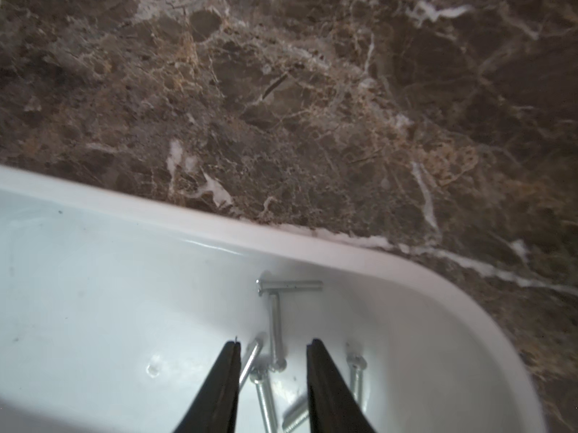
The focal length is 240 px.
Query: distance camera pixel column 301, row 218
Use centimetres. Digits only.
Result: 12.7
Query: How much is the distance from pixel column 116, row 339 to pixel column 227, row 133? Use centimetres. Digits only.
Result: 11.7
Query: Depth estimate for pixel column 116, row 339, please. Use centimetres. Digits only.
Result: 12.0
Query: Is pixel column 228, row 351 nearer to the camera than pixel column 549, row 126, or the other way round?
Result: pixel column 228, row 351
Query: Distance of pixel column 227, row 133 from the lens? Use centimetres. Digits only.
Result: 12.7
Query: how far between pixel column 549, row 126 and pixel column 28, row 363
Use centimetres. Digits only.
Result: 29.2
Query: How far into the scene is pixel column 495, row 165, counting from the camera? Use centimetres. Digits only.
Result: 13.1
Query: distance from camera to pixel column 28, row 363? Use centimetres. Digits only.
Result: 11.9
